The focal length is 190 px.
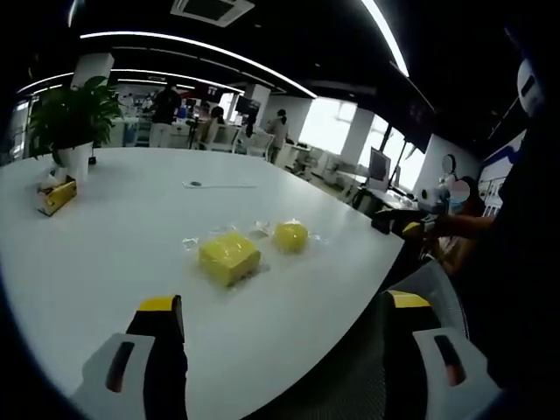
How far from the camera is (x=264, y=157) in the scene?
3.382 m

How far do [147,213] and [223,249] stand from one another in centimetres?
23.6

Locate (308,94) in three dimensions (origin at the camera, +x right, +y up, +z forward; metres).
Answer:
(0.821, 3.848, 5.249)

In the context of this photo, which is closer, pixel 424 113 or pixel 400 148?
pixel 424 113

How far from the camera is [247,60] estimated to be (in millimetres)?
3341

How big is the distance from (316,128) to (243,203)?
581.5 cm

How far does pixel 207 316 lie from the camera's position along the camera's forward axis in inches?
8.15

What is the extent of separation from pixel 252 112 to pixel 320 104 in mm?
3035

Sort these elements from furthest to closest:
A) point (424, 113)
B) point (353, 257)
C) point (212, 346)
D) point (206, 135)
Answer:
1. point (206, 135)
2. point (424, 113)
3. point (353, 257)
4. point (212, 346)

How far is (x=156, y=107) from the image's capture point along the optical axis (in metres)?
1.910

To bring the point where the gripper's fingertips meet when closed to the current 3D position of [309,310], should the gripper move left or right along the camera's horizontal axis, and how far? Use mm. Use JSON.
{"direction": "right", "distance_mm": 45}

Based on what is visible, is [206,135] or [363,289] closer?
[363,289]

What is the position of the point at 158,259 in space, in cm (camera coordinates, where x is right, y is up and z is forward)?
(-21.3, -8.4, 25.6)

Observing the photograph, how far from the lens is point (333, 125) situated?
205.00 inches

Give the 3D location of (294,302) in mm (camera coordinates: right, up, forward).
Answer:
(18, -154, 282)

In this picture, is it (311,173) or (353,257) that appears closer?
(353,257)

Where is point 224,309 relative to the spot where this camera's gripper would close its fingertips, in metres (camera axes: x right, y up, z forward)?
(-0.082, -0.091, 0.104)

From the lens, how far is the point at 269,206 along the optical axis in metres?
0.608

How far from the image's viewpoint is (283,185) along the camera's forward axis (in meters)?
0.889

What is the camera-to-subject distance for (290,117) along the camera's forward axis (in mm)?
6130

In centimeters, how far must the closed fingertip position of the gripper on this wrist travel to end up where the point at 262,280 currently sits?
20.0

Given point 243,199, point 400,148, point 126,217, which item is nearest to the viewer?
point 126,217

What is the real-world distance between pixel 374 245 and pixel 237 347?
0.559 m

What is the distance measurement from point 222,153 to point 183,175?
1.984 feet

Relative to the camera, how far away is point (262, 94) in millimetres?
6116

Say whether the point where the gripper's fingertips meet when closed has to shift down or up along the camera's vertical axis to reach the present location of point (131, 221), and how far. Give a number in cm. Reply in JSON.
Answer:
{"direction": "up", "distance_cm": 2.5}

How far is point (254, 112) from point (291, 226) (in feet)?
12.725
